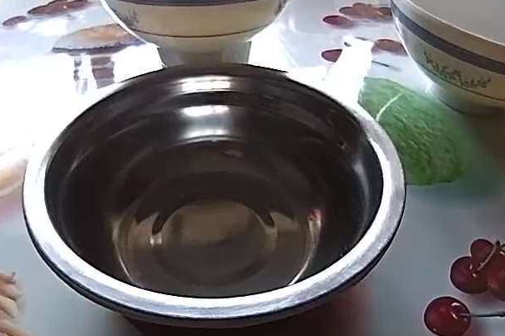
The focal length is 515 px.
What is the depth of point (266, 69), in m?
0.20
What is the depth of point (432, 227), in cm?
19.2
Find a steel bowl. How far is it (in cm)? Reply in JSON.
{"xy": [215, 195], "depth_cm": 20.6}
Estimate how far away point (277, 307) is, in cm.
13.0
